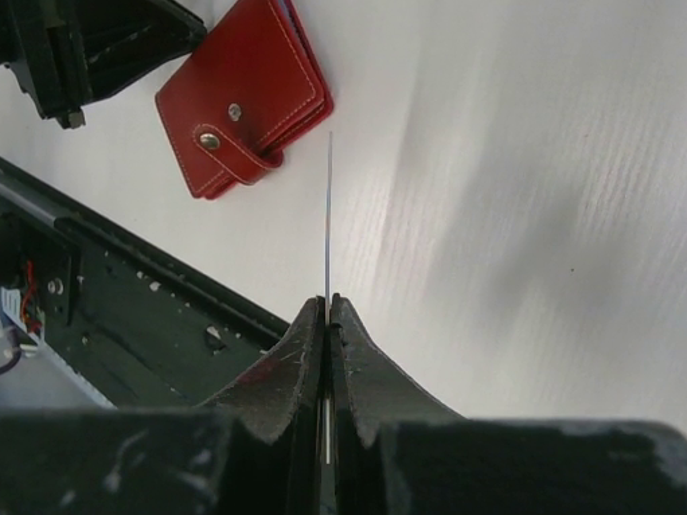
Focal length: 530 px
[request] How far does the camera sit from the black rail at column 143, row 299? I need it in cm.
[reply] 36.9
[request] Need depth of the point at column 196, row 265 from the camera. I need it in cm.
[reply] 33.1
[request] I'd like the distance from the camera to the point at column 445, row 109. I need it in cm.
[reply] 21.7
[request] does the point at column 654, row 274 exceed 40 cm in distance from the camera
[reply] No
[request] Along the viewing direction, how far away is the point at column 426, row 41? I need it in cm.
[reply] 21.8
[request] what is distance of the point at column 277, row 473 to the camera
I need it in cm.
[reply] 4.6
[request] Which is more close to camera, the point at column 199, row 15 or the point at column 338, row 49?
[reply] point at column 338, row 49
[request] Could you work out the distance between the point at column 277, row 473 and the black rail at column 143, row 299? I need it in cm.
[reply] 35.0
